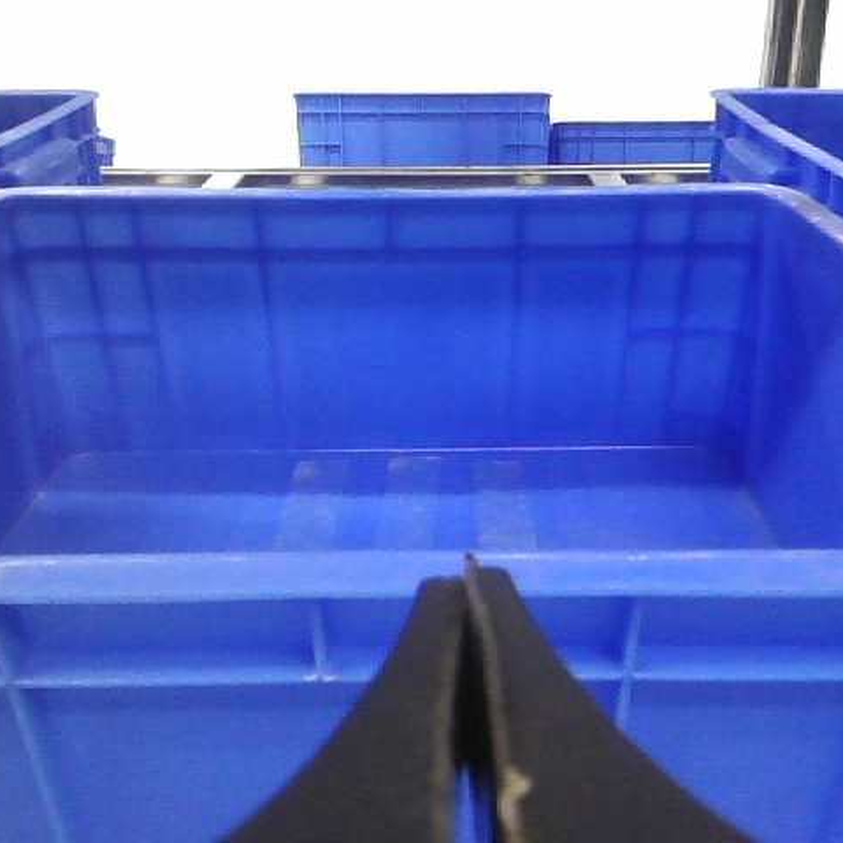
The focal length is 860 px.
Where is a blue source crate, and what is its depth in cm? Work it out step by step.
Pixel: (346, 130)
Edge pixels: (299, 129), (548, 129)
Apparent size = 548 - 299 = 249 px
True size ≈ 42.6 cm
Distance from the camera = focal length × true size / apparent size = 860 × 42.6 / 249 = 147.1 cm
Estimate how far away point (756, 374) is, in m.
0.478
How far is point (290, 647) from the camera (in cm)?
19.3
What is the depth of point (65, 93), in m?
0.739
